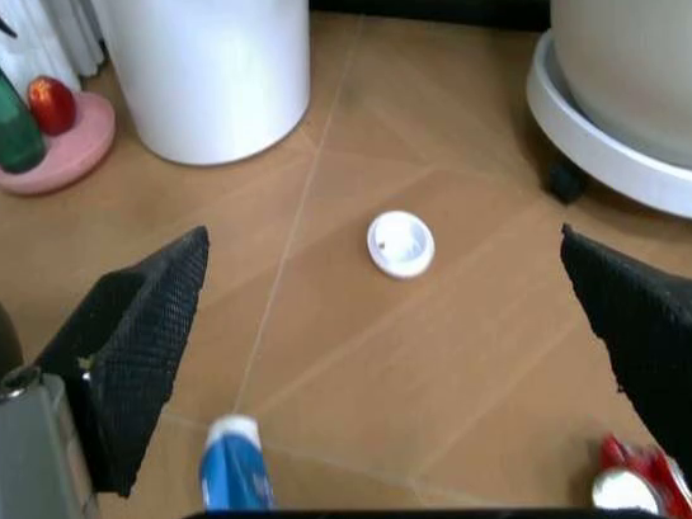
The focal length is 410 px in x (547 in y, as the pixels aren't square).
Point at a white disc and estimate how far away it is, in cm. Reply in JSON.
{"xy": [401, 243], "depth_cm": 57.2}
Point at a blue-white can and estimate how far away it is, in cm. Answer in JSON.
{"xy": [232, 482], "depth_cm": 36.3}
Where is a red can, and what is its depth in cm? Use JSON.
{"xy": [630, 486], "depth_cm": 35.4}
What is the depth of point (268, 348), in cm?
50.4
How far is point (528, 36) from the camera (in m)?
0.934
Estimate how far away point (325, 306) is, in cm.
53.7
